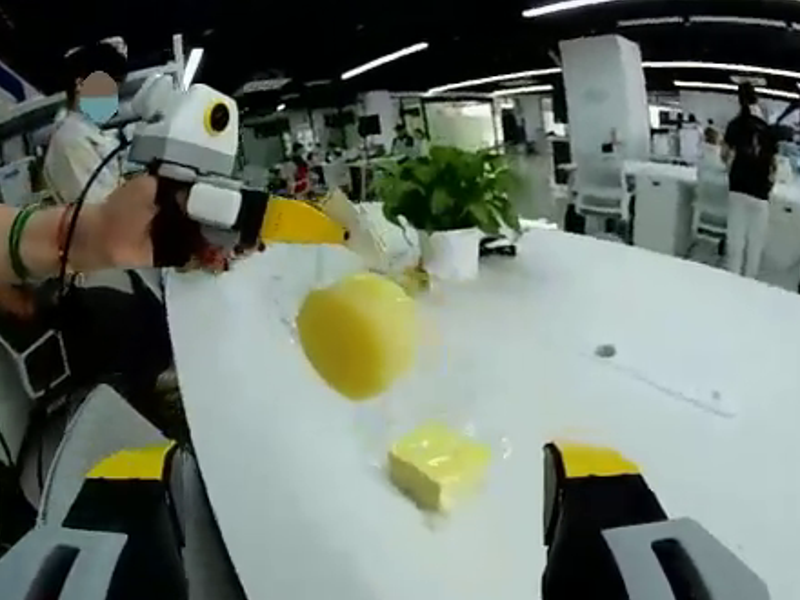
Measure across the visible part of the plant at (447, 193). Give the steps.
Actual size ≈ 18.3 cm
Edge pixels: (447, 230), (449, 148)
Size in the image = √((449 - 447)² + (230 - 148)²) = 82 px
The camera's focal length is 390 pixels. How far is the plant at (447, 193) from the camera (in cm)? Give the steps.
Depth = focal length × actual size / size in the image = 390 × 18.3 / 82 = 87.0 cm
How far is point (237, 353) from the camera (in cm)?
71.8
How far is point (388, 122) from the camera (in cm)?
584.7
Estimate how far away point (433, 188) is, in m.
0.813
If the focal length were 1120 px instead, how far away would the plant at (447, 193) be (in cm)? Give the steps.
Depth = focal length × actual size / size in the image = 1120 × 18.3 / 82 = 250.0 cm
